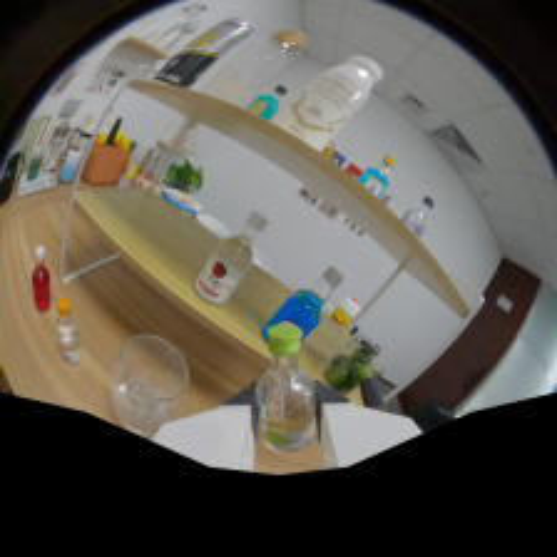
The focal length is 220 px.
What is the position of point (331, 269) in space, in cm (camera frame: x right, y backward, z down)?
(4.9, -19.6, -1.0)

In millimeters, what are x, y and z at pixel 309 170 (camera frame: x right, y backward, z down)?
(27, -175, -98)

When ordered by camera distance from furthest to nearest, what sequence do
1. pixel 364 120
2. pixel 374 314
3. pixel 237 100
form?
pixel 374 314 > pixel 364 120 > pixel 237 100

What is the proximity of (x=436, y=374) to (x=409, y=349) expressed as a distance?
564 millimetres

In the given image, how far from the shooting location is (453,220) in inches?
67.24

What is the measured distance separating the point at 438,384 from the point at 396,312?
46.39 inches

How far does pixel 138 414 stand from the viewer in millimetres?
125

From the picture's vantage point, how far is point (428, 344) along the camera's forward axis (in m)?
2.221

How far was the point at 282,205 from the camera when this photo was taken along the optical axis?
74.24 inches

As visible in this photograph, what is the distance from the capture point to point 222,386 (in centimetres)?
31.6

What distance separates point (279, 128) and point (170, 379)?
0.784 ft

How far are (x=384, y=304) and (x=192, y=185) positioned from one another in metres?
2.086

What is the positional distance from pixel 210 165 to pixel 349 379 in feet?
7.021

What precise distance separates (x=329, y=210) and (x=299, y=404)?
1943 mm

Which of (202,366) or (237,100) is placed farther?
(202,366)

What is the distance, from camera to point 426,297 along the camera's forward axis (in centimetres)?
202.6

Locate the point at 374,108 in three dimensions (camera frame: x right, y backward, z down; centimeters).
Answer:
(94.1, -144.6, -169.7)

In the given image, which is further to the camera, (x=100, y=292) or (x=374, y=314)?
(x=374, y=314)

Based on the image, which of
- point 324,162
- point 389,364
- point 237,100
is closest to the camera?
point 324,162

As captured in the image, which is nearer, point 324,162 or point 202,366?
point 324,162

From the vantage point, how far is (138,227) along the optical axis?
0.741 feet

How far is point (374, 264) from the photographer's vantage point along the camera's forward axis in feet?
6.490

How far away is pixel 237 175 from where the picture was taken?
1826 millimetres
